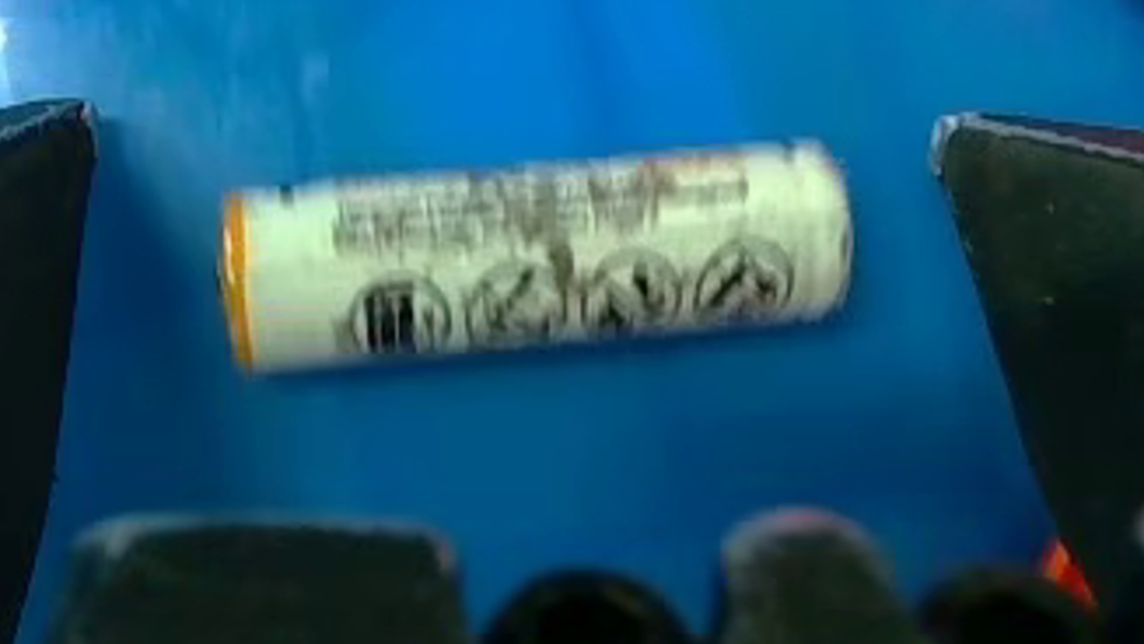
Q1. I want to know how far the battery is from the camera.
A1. about 9.5 cm

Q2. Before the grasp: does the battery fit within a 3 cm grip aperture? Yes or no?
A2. yes

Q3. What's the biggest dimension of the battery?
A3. about 4.4 cm

